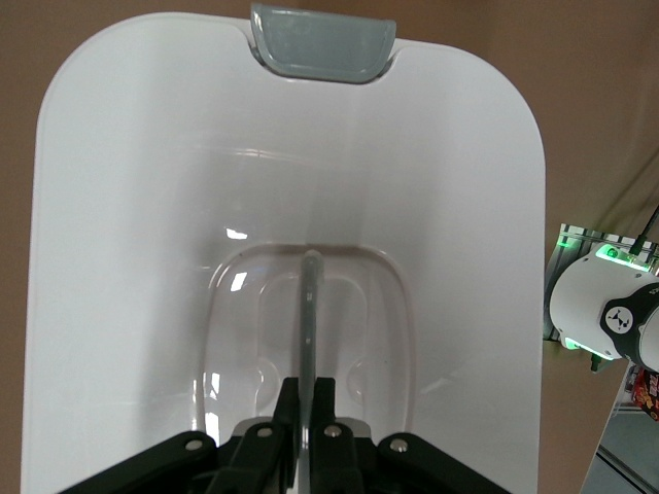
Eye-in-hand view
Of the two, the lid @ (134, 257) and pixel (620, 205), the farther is pixel (620, 205).
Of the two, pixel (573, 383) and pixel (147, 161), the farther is pixel (573, 383).
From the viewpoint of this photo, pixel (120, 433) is 17.5 cm away.
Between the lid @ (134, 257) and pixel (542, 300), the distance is 19.7 cm.
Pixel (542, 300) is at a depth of 19.9 cm.
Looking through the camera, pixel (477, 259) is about 20.0 cm away.
